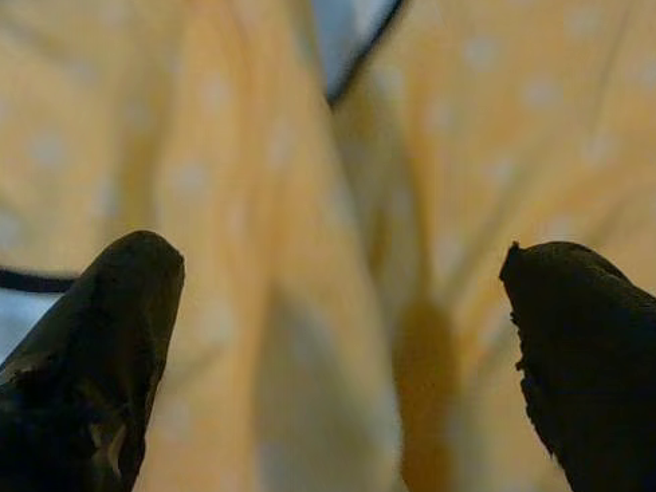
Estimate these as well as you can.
The 3D distance between the surface at (448, 128) and the surface at (179, 288) comes to 9.0 centimetres.
The camera is separated from the surface at (179, 288) by 9.9 centimetres.
The surface at (448, 128) has a depth from the camera of 15.1 centimetres.
In the comparison between the surface at (264, 118) and the surface at (310, 365), the closer to the camera is the surface at (310, 365).
From the viewpoint of this photo, the surface at (358, 288) is 13.2 centimetres away.
The photo places the surface at (487, 345) at a depth of 13.4 centimetres.
The direct distance between the surface at (264, 118) and the surface at (487, 345) works out to 8.6 centimetres.
Seen from the camera, the surface at (439, 111) lies at a depth of 15.3 centimetres.
